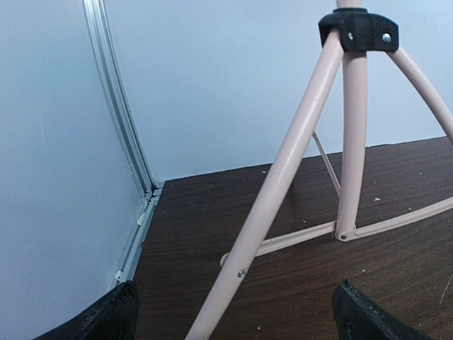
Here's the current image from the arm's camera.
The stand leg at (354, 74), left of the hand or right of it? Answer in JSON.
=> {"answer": "right"}
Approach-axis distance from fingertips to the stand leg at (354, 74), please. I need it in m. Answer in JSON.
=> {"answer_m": 0.09}
